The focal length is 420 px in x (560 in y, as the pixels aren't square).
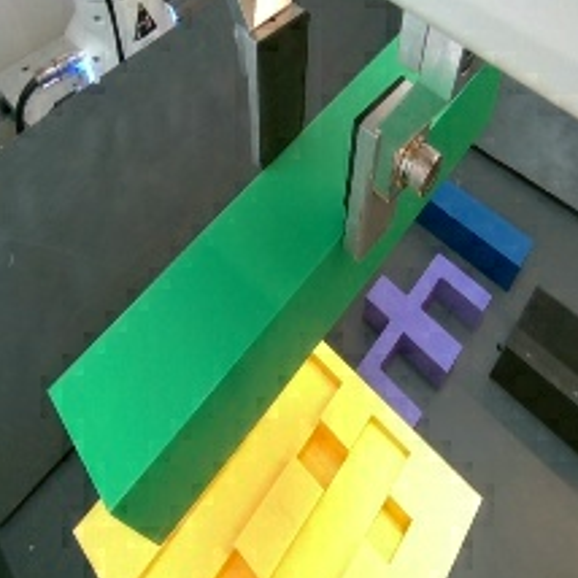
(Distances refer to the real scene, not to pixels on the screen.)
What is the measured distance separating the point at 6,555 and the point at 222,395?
364 millimetres

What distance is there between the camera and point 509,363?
41.3 centimetres

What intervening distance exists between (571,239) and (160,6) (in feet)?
1.910

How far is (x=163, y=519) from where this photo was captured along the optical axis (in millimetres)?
141

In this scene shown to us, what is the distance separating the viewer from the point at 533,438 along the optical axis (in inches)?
16.24

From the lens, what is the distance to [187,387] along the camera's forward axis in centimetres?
13.2

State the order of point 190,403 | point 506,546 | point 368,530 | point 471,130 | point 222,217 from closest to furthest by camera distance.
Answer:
point 190,403, point 222,217, point 471,130, point 368,530, point 506,546

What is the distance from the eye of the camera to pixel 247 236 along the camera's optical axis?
0.502 feet

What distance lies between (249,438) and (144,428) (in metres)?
0.257

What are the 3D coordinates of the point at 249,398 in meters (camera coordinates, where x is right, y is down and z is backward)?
(-0.014, 0.029, -0.151)

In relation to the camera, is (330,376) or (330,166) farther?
(330,376)

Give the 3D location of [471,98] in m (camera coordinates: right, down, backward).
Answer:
(0.081, -0.064, -0.185)

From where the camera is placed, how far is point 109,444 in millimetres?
126

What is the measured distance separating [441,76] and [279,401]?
0.311 metres

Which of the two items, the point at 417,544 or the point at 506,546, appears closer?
the point at 417,544

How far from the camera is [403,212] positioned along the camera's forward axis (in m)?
0.183

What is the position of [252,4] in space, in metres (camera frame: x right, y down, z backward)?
(-0.012, -0.069, -0.134)

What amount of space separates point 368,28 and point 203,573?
55.8 cm

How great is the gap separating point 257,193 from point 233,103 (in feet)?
1.185

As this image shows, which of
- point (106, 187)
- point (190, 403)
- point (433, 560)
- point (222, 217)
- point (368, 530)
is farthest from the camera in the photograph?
point (106, 187)

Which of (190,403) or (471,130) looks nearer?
(190,403)

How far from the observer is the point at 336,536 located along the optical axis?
33.8 cm

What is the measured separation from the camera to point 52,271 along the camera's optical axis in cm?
39.8
